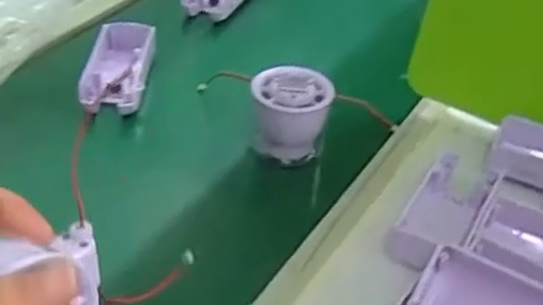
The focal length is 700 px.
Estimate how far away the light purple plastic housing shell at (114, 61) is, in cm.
59.8
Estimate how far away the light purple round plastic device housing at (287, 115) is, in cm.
53.5
